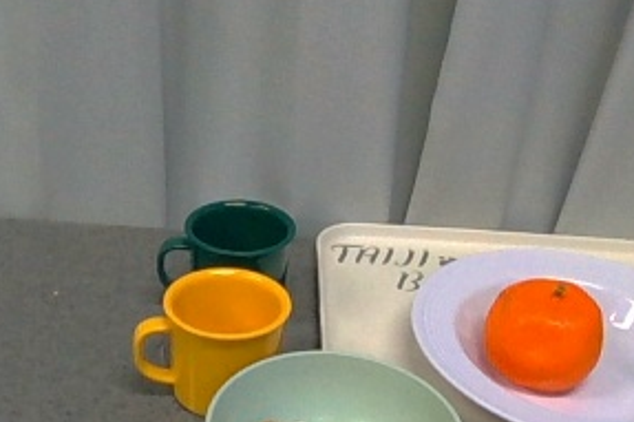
- What's the orange's width?
- 7.1 centimetres
